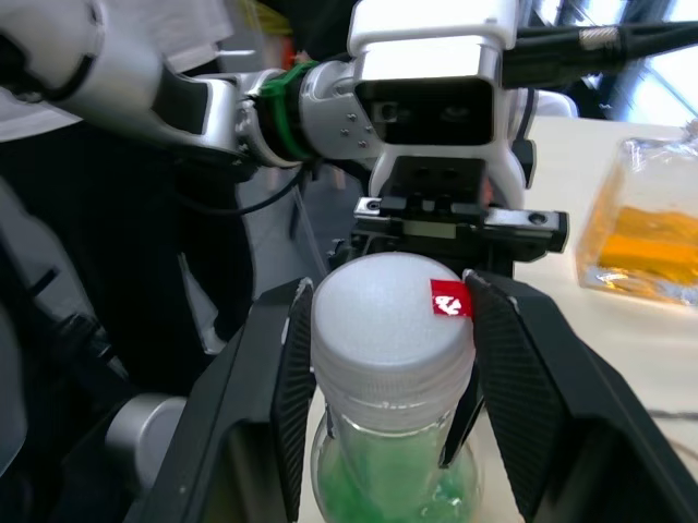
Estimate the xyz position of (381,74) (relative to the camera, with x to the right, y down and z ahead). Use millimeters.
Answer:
(9, -49, 115)

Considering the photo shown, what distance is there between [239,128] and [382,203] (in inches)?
7.04

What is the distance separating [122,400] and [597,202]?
1.575ft

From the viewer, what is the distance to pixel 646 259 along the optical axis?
0.335 m

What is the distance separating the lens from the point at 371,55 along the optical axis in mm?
118

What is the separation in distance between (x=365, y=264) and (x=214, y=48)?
623mm

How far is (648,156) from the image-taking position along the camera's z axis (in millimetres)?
308

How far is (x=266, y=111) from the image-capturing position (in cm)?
28.0

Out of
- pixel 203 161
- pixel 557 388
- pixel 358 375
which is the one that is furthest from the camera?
pixel 203 161

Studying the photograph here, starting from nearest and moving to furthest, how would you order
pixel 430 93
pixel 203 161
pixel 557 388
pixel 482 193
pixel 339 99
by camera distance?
pixel 557 388 → pixel 430 93 → pixel 482 193 → pixel 339 99 → pixel 203 161

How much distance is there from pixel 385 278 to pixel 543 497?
2.14 inches

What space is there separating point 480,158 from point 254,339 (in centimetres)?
11.8

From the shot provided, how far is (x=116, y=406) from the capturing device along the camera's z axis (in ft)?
1.327

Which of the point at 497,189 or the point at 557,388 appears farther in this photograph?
the point at 497,189

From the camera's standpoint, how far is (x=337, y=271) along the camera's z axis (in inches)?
4.21

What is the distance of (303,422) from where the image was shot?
0.250ft

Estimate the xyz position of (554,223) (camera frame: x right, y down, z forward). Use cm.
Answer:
(6.9, -1.1, 14.4)

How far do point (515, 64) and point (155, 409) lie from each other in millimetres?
399

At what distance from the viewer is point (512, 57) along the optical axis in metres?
0.127

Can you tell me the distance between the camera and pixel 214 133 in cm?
29.6

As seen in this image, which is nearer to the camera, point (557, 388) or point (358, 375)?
point (557, 388)

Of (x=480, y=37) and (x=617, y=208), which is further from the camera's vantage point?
(x=617, y=208)

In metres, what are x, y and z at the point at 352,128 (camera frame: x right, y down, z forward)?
(0.003, -0.078, 0.257)
